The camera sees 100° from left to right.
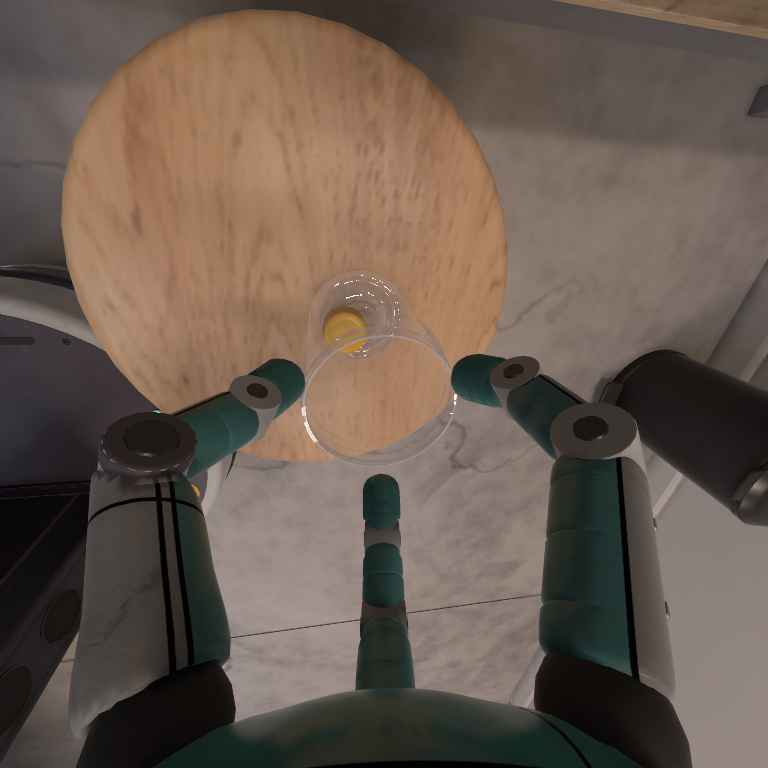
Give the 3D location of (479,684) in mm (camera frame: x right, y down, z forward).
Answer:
(546, 1719, 1832)

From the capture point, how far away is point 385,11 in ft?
1.56

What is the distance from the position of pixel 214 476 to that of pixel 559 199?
83.0cm

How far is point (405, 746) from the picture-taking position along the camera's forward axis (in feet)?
0.08

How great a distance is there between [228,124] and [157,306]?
0.12 meters

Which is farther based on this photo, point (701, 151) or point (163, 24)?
point (701, 151)

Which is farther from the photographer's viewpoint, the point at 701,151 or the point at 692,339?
the point at 692,339

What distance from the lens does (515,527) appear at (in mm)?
1150

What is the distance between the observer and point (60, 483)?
1.634ft

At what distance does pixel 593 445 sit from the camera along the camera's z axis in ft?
0.20

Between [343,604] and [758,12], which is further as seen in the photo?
[343,604]

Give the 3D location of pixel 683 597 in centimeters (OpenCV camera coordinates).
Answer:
(92.9, 66.2, 99.3)

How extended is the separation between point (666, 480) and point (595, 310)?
672mm

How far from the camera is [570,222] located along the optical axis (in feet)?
2.17

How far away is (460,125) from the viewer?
186 millimetres

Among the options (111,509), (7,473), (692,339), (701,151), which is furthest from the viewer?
(692,339)

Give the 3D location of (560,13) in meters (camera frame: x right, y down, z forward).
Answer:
(0.198, -0.417, 0.360)

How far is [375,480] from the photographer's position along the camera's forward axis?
131 mm

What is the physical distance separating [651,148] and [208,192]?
829 mm

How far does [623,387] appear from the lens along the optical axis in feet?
2.80

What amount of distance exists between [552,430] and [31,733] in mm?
2457

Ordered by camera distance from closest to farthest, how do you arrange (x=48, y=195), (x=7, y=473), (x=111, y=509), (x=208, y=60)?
(x=111, y=509) → (x=208, y=60) → (x=7, y=473) → (x=48, y=195)

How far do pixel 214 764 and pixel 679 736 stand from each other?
0.05 m
